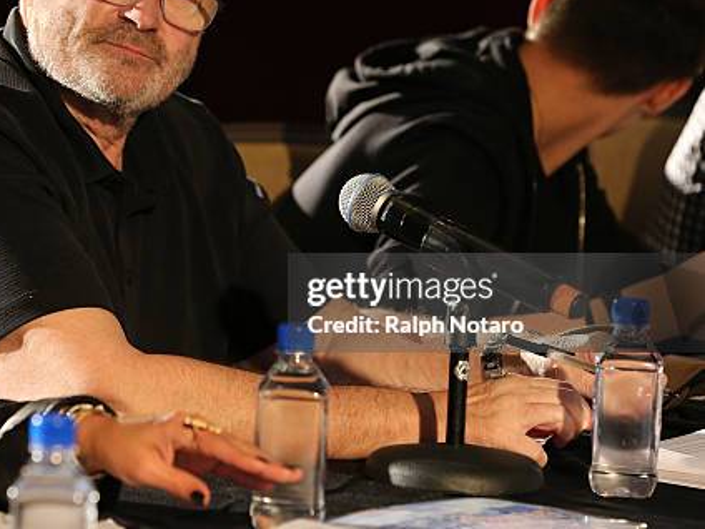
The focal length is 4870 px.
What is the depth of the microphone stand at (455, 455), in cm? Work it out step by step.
Opposite edges: (458, 296), (459, 495)
Physical size across the view ≈ 19.7 cm
Apparent size = √((459 − 458)² + (495 − 296)²) = 199 px
Distance = focal length × physical size ÷ apparent size = 4870 × 19.7 ÷ 199 = 482.1 cm
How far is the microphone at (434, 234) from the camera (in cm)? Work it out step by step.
Opposite edges: (340, 191), (589, 300)
Physical size across the view ≈ 27.3 cm
Apparent size = √((589 − 340)² + (300 − 191)²) = 272 px
Distance = focal length × physical size ÷ apparent size = 4870 × 27.3 ÷ 272 = 488.8 cm
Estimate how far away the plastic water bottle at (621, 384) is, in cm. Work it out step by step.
Opposite edges: (634, 297), (621, 498)
Physical size across the view ≈ 20.2 cm
Apparent size = √((634 − 621)² + (498 − 297)²) = 201 px
Distance = focal length × physical size ÷ apparent size = 4870 × 20.2 ÷ 201 = 489.4 cm
